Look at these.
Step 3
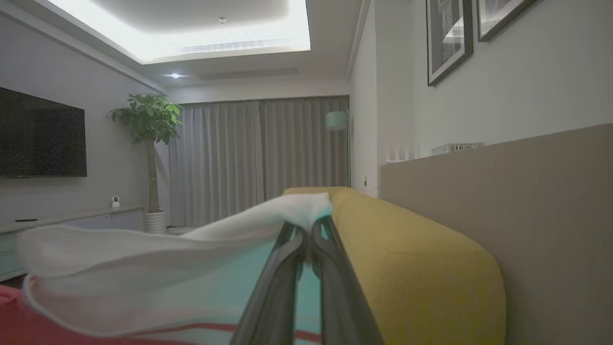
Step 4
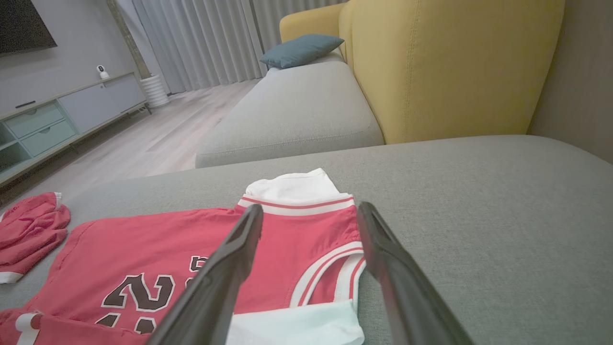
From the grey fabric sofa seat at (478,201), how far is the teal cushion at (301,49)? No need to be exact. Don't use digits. Five feet
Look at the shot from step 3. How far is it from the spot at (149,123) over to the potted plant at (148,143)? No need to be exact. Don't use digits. One foot
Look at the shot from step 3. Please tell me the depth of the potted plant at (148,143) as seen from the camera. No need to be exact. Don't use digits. Eleven feet
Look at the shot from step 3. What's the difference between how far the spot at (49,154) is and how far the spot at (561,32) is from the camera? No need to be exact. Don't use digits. Five feet
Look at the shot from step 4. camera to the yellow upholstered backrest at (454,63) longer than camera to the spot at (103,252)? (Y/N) Y
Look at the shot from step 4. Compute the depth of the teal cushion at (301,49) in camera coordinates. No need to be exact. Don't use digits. Five feet
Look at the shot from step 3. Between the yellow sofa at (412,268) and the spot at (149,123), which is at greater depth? The spot at (149,123)
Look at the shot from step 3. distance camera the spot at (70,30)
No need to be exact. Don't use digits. Seven feet
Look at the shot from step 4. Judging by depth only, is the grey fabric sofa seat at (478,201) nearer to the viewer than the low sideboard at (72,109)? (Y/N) Y
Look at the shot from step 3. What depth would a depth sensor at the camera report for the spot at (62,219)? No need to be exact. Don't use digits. Six feet
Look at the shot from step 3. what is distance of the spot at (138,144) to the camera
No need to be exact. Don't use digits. Eleven feet
